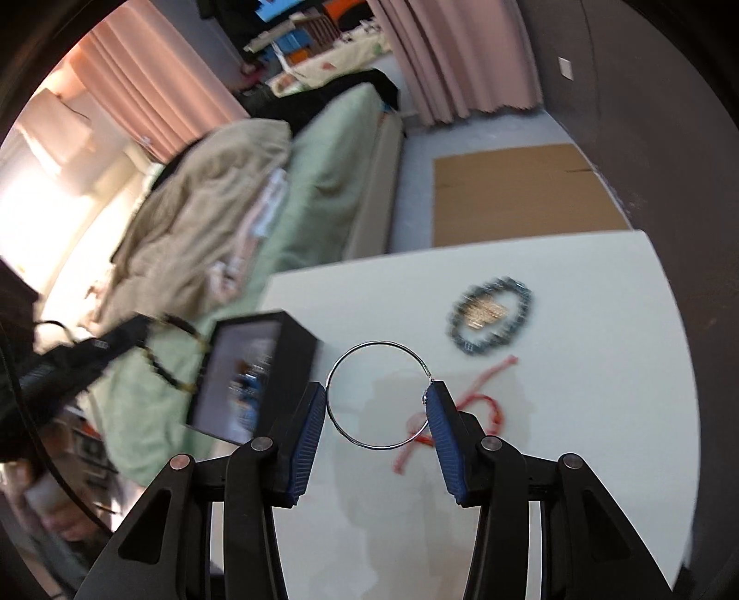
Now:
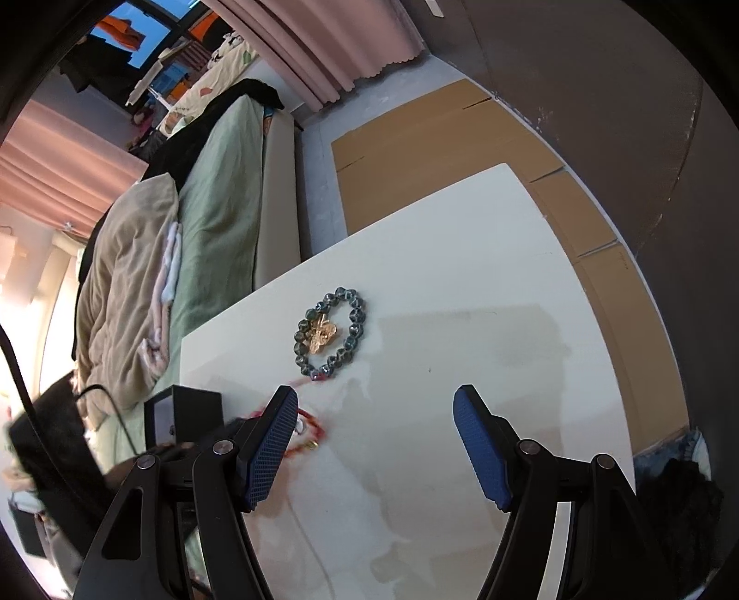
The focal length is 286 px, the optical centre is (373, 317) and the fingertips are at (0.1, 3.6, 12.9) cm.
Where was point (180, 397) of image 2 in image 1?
[286, 327]
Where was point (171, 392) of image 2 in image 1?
[274, 319]
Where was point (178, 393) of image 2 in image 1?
[286, 323]
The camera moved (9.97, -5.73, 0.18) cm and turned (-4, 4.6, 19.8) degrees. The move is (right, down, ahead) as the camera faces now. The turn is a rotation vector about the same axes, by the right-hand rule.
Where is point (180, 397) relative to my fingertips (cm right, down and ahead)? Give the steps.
Match in image 1: (286, 327)
Lens distortion: too large to triangulate
Depth ≈ 21.8 cm
Right of the camera ≈ -18.3 cm
Down from the camera ≈ 7.6 cm
Offset = (right, down, depth) − fingertips = (-18.3, 7.6, 21.8) − (0.1, 3.6, 12.9) = (-18.4, 4.0, 8.9) cm
Between the fingers? no
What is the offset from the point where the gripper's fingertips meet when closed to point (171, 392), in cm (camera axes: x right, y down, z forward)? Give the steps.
Match in image 1: (274, 319)
Lens distortion: too large to triangulate
Depth ≈ 22.5 cm
Right of the camera ≈ -20.2 cm
Down from the camera ≈ 7.4 cm
Offset = (right, down, depth) − fingertips = (-20.2, 7.4, 22.5) − (0.1, 3.6, 12.9) = (-20.3, 3.8, 9.6) cm
Between the fingers? no
